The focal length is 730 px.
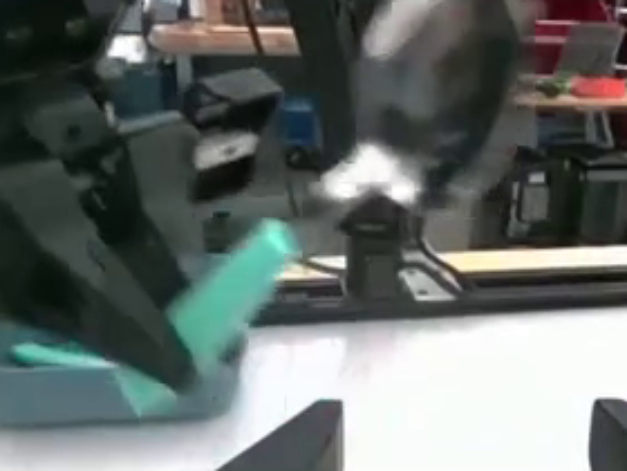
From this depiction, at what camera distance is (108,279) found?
216 millimetres

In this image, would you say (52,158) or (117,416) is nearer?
(52,158)

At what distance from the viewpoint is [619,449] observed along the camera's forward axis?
3.46 inches

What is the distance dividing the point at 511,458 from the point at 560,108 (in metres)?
2.921

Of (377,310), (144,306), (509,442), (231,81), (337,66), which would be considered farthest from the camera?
(377,310)

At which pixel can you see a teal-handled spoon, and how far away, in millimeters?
(229, 297), 195 millimeters

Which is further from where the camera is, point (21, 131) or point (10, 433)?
point (10, 433)

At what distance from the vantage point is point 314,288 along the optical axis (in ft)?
2.370

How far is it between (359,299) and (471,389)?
0.173 metres

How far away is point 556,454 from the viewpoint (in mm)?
468

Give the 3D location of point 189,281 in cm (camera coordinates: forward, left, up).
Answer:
(22.7, 3.7, -1.4)

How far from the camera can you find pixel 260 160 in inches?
12.24

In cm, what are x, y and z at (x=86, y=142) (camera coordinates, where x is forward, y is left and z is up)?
(24.1, 7.1, 2.9)

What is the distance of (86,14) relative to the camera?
22.9 centimetres

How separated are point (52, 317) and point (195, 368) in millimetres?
49

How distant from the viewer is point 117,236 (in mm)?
244

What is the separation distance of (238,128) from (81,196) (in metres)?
0.075

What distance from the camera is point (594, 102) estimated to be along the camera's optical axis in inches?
121.94
